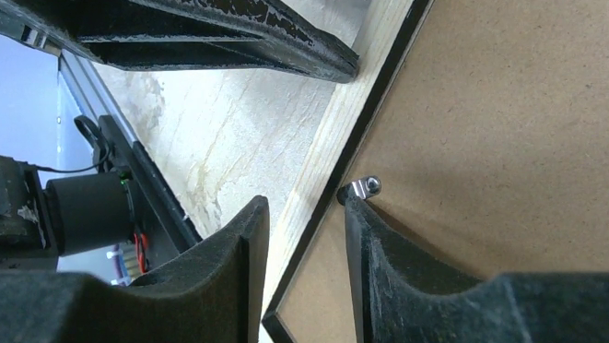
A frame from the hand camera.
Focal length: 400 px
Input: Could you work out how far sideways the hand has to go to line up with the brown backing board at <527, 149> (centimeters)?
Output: Roughly 5.9cm right for the brown backing board at <527, 149>.
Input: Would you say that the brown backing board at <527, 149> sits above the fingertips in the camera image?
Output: Yes.
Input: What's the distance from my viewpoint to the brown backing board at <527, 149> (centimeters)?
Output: It's 10.6cm away.
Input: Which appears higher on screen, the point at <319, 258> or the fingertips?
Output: In the camera image, the fingertips appear higher than the point at <319, 258>.
